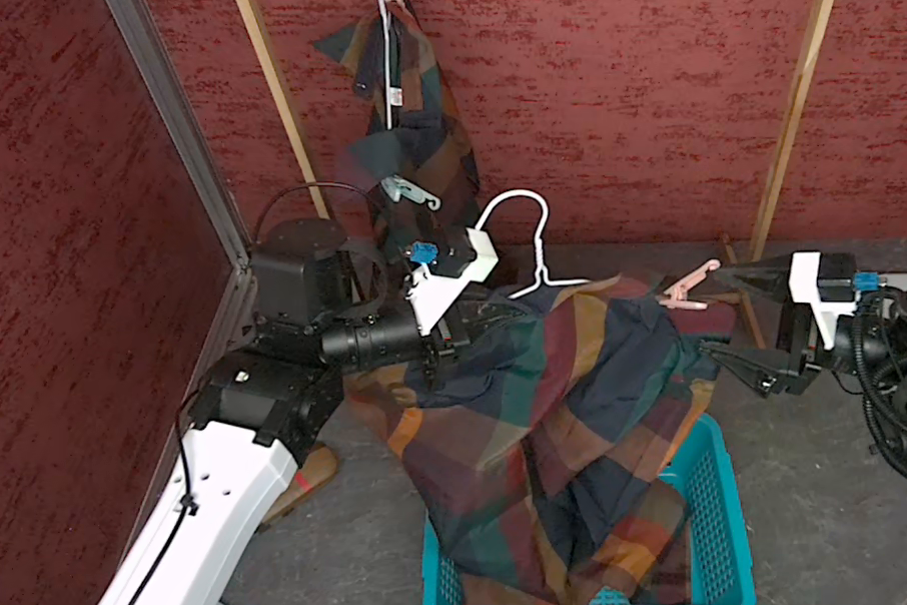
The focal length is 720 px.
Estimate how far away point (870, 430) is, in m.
0.61
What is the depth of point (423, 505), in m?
0.76
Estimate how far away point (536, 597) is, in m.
0.80
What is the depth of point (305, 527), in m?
0.92
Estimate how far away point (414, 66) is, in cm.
79.0
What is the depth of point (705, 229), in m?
1.22
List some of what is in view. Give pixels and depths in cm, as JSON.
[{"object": "plaid long-sleeve shirt", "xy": [537, 440], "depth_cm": 76.8}, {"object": "mint green clothespin", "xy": [395, 186], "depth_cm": 69.8}, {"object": "teal plastic basket", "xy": [723, 586], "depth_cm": 81.6}]
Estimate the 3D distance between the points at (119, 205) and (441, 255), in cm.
63.2
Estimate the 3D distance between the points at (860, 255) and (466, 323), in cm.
86.4
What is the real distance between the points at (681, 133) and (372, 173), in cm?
53.6
